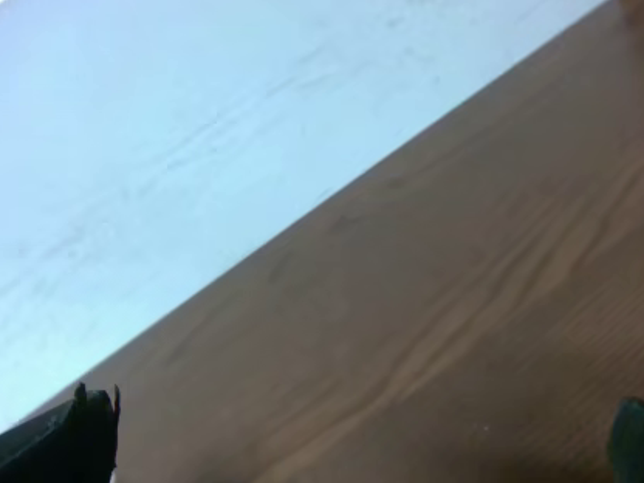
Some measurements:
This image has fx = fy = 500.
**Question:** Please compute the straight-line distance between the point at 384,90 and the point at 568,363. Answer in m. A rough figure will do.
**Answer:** 0.42 m.

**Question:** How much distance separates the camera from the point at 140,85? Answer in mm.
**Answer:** 529 mm.

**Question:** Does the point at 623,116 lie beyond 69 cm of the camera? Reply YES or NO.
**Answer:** NO.

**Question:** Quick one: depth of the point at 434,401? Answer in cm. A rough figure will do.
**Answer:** 30 cm.

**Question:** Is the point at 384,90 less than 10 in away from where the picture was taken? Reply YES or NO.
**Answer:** NO.

